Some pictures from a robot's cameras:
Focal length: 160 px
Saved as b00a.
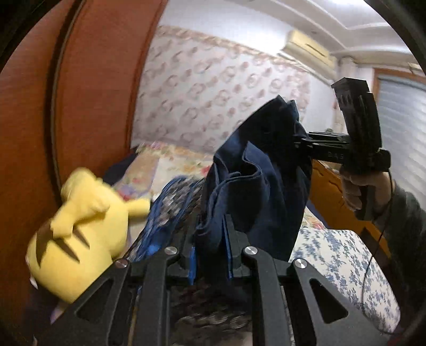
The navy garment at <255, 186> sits 13.5 cm from the camera.
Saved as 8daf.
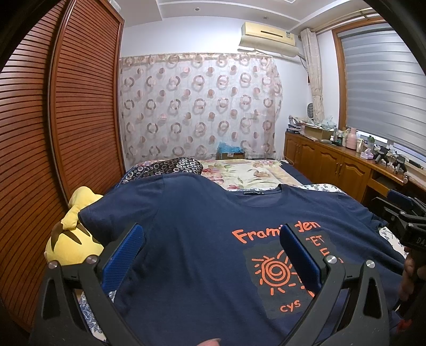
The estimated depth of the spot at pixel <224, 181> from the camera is 118.2 cm.
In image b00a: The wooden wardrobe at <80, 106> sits 40.2 cm from the camera.
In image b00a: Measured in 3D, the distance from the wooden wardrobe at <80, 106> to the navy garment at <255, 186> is 63.0 cm.
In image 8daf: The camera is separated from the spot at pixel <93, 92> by 70.5 cm.
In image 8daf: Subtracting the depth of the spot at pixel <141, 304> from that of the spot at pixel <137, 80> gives 158.4 cm.
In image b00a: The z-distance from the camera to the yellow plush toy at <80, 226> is 25.9 cm.
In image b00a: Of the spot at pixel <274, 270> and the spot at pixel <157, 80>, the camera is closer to the spot at pixel <274, 270>.
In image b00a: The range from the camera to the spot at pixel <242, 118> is 192.8 cm.
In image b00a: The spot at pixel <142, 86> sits 162.2 cm from the camera.
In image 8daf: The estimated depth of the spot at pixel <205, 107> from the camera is 200.8 cm.
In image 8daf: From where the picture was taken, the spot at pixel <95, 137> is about 80.3 cm away.
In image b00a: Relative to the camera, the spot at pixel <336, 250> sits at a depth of 29.7 cm.
